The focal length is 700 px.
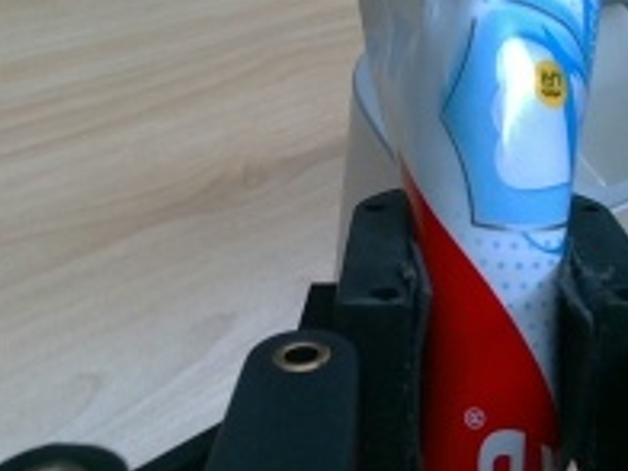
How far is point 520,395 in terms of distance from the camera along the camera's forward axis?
0.082 metres

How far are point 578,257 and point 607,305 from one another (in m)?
0.013

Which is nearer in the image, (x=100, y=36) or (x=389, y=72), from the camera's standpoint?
(x=389, y=72)

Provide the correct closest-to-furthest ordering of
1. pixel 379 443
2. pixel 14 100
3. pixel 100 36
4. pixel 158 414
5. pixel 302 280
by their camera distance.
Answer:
1. pixel 379 443
2. pixel 158 414
3. pixel 302 280
4. pixel 14 100
5. pixel 100 36

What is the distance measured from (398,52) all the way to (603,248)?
0.037 meters

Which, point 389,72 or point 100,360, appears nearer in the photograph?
point 389,72

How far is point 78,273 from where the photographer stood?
10.96 inches

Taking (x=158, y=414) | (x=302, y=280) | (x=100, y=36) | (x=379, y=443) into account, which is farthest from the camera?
(x=100, y=36)

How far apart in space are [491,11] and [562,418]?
5.0 centimetres

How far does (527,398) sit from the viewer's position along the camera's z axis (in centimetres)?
8.2

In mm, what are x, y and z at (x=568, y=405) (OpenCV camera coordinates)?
(30, 20, 81)

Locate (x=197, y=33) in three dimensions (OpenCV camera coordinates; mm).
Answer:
(-57, -101, 356)

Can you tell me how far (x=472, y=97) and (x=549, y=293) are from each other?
2.6 cm

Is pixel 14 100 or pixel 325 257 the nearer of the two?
pixel 325 257

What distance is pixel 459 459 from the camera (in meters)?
0.083

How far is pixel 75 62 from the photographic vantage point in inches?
13.33

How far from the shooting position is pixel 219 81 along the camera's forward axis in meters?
0.338

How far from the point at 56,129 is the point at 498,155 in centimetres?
27.1

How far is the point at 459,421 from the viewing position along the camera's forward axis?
84mm

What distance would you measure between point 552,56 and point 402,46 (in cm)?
1.9

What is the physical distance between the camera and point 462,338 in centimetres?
8.4

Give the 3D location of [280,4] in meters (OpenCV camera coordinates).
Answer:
(-0.017, -0.124, 0.373)

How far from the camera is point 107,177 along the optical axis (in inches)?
11.97
